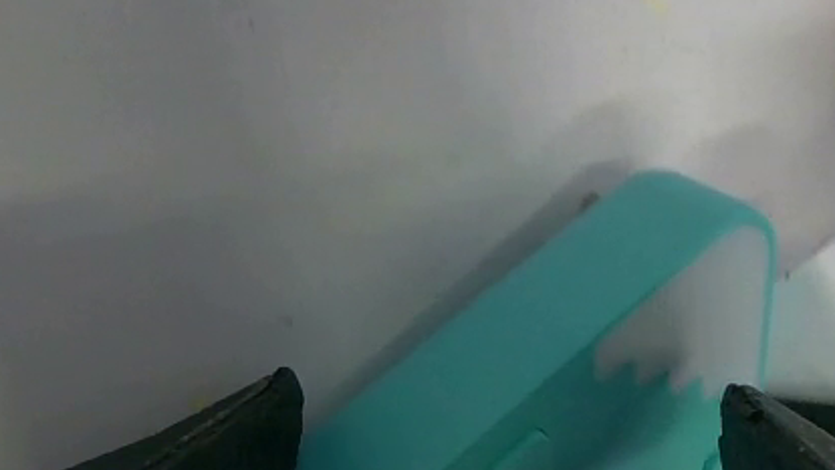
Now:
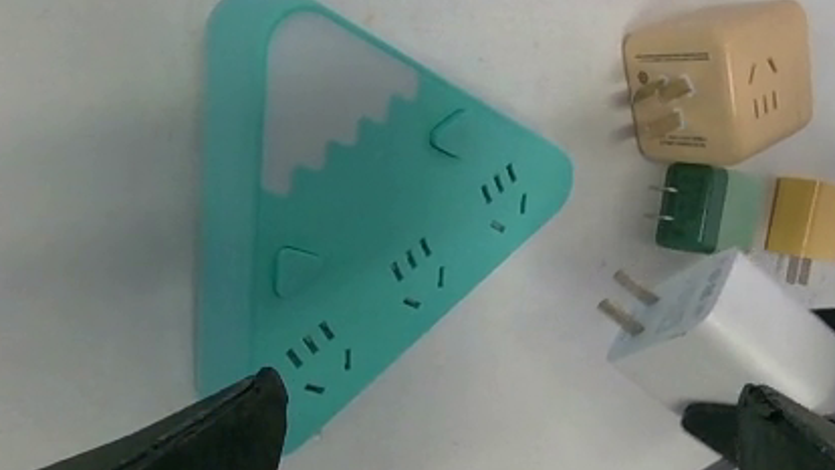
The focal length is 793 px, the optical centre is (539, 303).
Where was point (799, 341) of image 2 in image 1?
moved
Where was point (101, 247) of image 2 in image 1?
out of view
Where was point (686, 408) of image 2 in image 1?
moved
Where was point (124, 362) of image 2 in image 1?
out of view
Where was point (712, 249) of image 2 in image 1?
out of view
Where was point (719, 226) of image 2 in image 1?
out of view
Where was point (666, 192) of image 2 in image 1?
out of view
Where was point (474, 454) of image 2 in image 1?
out of view
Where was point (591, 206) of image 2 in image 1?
out of view
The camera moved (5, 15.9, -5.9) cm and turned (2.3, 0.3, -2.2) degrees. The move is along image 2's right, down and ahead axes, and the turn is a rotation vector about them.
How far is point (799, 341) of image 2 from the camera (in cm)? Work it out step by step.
Same point in image 1: it moved, so can't triangulate
Estimated depth ≈ 23.1 cm
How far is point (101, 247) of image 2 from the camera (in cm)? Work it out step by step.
Same point in image 1: out of view, so can't triangulate
Estimated depth ≈ 22.7 cm
